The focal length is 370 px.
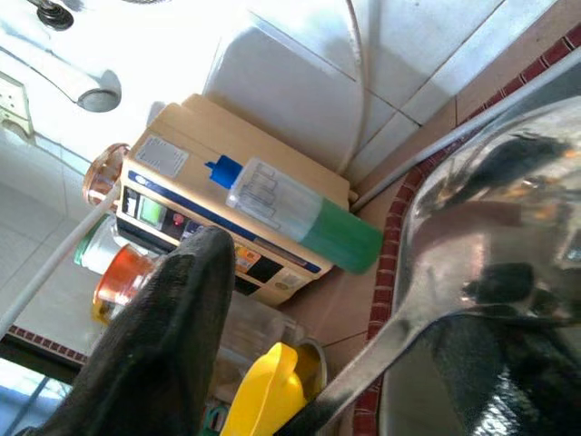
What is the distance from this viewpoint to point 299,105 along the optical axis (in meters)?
0.482

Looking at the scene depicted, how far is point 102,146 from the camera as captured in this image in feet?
2.224

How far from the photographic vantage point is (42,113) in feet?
2.131

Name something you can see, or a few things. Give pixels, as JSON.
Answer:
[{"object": "large steel ladle", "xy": [490, 246]}]

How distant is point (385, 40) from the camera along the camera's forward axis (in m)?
0.387

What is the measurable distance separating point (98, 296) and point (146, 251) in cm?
13.5

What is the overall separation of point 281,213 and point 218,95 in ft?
0.784

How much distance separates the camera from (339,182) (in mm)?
502

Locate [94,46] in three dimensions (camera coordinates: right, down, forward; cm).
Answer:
(-27.6, -23.5, 50.9)

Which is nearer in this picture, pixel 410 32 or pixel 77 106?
pixel 410 32

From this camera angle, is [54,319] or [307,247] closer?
[307,247]

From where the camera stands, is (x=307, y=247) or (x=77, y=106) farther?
(x=77, y=106)

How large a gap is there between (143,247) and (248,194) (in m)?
0.258

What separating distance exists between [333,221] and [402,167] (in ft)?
0.379

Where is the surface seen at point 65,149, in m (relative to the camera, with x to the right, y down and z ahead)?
(-0.447, -0.127, 0.717)

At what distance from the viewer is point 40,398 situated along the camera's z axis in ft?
2.634

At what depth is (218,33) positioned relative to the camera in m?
0.439

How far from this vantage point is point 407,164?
414mm
